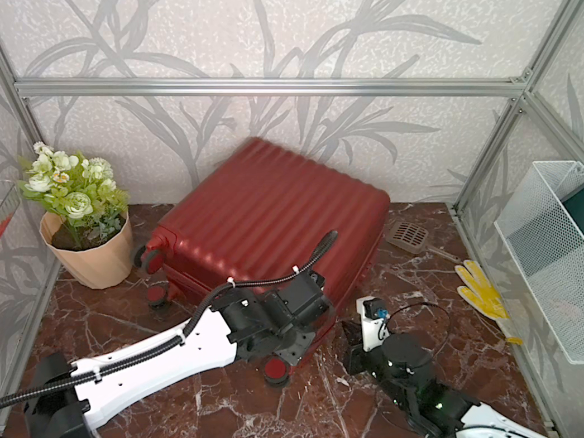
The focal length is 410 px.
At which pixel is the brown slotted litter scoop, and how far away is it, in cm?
(410, 237), 112.8 cm
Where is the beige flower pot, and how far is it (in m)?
(96, 253), 0.912 m
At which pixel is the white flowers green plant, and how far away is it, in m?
(92, 205), 0.871 m
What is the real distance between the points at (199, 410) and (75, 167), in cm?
58.4
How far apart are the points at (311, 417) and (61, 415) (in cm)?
57.9
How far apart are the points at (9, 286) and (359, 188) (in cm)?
85.5
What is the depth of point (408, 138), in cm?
110.6
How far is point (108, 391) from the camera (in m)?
0.429
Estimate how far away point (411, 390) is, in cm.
61.5
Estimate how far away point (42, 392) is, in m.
0.405
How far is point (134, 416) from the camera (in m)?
0.851
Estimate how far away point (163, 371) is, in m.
0.454
